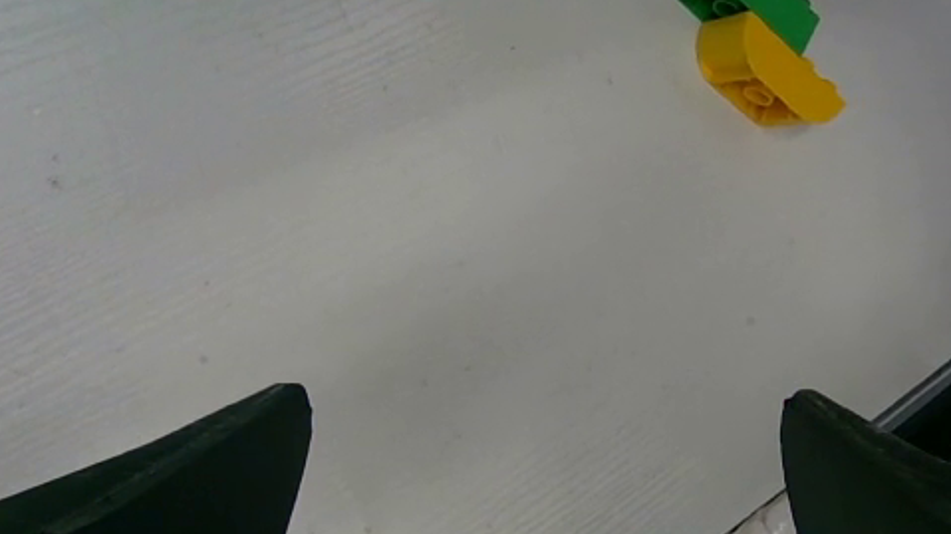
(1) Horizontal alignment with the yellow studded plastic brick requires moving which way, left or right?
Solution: right
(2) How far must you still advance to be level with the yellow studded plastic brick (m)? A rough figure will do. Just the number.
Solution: 0.19
